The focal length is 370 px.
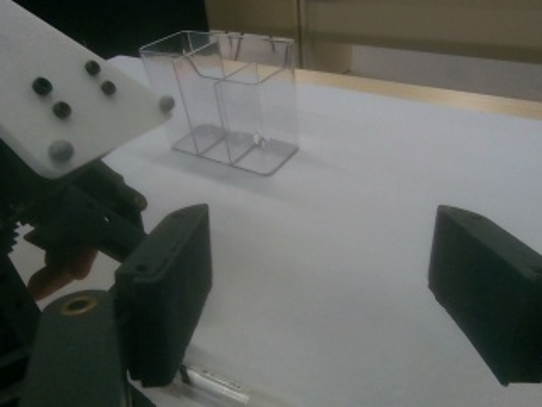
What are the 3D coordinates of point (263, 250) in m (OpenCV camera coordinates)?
(-0.005, 0.033, 0.263)

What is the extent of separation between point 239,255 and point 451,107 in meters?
0.303

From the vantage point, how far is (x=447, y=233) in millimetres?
88

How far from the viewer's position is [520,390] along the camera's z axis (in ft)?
0.565

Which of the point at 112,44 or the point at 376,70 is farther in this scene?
the point at 376,70

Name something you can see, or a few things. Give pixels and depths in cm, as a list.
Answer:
- organizer (226, 97): 29.9 cm

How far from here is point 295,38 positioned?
1.804m

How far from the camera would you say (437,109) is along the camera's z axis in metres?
0.404

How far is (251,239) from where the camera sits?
27.2cm

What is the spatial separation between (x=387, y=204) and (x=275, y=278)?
0.366 ft

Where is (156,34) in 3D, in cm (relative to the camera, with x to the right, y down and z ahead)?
(-44.0, -65.2, 143.8)

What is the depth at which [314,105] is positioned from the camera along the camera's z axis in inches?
17.22

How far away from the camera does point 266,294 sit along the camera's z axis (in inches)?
9.18

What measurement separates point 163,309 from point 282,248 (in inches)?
7.76

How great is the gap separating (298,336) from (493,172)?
22.6 cm

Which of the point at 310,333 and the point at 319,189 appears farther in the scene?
the point at 319,189

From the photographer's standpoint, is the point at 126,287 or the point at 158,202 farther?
the point at 158,202

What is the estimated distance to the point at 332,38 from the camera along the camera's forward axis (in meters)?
1.728
